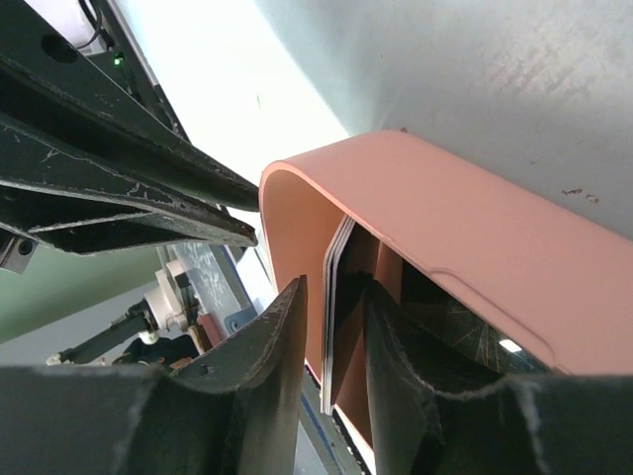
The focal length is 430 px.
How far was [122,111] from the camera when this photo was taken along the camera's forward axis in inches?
5.32

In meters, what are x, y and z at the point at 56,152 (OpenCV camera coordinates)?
(-0.075, -0.024, 0.126)

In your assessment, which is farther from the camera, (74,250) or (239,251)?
(239,251)

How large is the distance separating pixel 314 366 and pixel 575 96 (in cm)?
13.3

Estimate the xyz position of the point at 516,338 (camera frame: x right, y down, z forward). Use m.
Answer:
(0.031, 0.016, 0.064)

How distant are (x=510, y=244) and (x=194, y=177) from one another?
0.11 m

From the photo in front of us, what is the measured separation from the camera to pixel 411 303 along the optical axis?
0.14 meters

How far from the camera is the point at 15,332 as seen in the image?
6.415 feet

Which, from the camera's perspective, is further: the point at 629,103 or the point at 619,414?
the point at 629,103

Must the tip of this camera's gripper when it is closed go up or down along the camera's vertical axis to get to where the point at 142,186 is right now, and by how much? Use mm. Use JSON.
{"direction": "up", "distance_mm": 33}

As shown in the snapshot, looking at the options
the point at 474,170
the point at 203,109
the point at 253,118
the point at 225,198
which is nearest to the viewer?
the point at 474,170

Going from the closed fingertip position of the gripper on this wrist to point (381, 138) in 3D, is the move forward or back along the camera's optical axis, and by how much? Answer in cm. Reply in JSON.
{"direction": "back", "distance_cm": 2.3}

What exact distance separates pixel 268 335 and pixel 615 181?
0.08 metres

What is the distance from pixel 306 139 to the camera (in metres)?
0.20

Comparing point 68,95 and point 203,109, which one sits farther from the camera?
point 203,109

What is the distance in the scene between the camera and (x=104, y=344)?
3.399 ft

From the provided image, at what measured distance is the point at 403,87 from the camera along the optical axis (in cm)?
12.7

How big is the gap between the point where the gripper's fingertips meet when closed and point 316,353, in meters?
0.04

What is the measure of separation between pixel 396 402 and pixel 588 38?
7.6cm

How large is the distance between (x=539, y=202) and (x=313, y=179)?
0.05m

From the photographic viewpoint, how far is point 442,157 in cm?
11.5

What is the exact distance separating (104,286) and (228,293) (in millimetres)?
1732

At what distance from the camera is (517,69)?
93 mm

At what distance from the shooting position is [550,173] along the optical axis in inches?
3.77

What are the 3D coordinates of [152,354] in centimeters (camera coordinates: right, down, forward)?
(-43.0, 30.9, 114.4)

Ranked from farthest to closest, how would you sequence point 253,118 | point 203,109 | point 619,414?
point 203,109 → point 253,118 → point 619,414

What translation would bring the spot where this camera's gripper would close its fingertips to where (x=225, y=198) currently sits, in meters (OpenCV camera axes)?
(-0.040, -0.031, 0.009)
